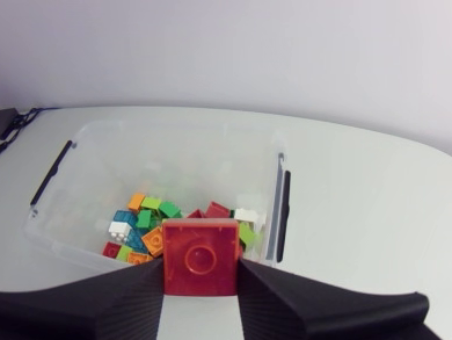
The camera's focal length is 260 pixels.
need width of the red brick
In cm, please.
3.3

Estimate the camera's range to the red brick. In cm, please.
10.8

